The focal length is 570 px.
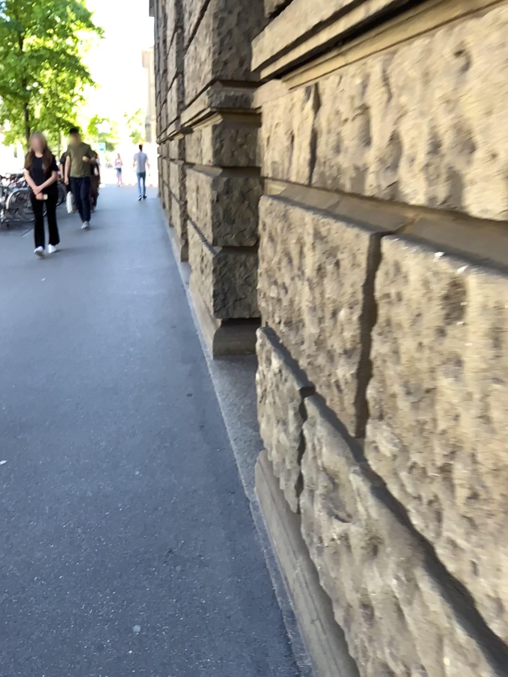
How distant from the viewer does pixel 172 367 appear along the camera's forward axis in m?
3.92

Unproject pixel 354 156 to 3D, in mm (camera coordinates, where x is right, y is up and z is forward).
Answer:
(201, 364, 1144)

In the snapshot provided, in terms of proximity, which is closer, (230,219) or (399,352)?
(399,352)

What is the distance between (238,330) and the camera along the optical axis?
4000mm

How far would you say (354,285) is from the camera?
117cm

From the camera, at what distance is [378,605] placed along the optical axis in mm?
1124

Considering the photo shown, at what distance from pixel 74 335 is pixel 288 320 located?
323 cm

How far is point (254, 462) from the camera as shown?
8.44 ft

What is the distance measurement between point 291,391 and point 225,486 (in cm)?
91

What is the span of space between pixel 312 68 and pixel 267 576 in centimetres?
161

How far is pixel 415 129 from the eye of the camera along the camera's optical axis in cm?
88

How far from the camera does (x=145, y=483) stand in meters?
2.51

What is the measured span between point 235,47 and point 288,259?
7.58 feet

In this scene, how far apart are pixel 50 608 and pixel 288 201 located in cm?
151

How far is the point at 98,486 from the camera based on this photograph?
248cm

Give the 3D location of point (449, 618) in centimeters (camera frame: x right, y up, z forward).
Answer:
(29, -42, 84)

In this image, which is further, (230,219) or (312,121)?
(230,219)

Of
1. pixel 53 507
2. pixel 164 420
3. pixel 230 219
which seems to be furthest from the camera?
pixel 230 219

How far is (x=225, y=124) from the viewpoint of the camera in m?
3.74

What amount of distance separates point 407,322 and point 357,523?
524mm

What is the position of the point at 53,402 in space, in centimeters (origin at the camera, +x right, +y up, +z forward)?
(-119, -39, 333)

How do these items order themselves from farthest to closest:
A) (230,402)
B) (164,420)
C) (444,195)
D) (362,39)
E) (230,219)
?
(230,219) > (230,402) > (164,420) > (362,39) > (444,195)
